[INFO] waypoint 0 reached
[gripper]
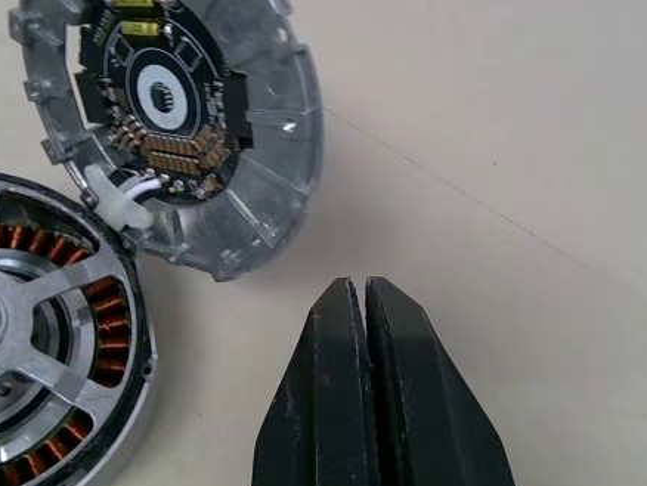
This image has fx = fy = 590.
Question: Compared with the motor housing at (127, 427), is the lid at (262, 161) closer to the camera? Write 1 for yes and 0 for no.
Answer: 1

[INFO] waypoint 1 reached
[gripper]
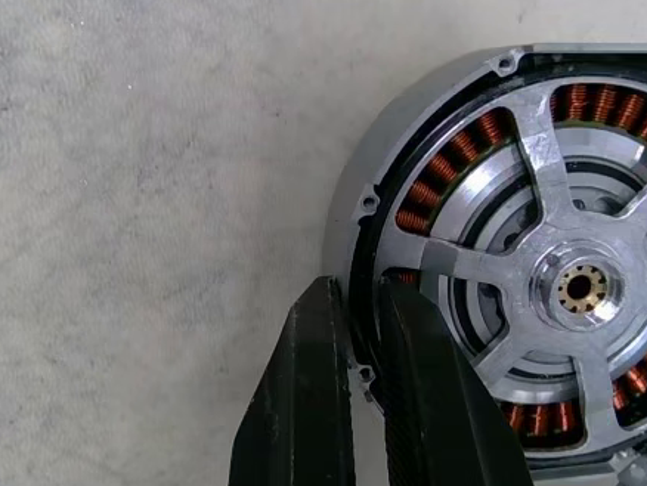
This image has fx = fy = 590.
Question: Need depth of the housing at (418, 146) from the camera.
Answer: 9.7 cm

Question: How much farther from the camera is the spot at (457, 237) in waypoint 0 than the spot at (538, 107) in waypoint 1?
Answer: 11.1 cm

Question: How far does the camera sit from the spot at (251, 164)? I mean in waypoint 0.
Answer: 11.4 cm

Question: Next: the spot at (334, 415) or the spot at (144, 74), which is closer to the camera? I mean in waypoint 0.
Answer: the spot at (334, 415)

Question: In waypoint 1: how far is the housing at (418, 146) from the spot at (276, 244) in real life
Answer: 5.3 cm

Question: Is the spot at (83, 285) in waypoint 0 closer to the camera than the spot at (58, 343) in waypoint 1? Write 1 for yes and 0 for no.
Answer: 0

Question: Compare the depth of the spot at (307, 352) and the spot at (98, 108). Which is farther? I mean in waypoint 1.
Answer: the spot at (98, 108)

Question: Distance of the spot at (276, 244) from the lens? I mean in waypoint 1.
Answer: 14.0 cm

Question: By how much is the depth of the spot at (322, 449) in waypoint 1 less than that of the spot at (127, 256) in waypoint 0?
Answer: 8.8 cm

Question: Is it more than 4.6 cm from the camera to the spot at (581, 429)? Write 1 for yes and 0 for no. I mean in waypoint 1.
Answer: 1

